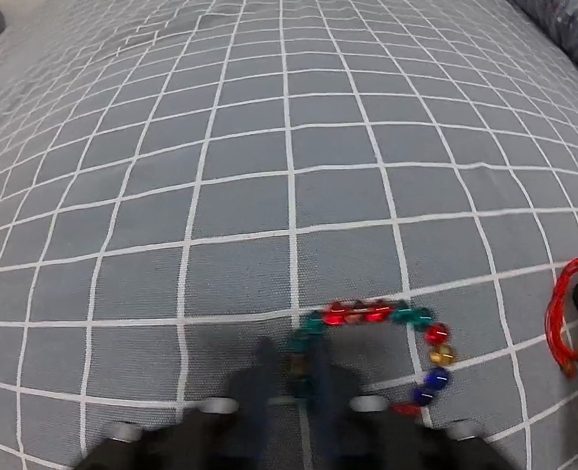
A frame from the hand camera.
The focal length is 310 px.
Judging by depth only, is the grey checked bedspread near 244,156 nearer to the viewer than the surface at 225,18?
Yes.
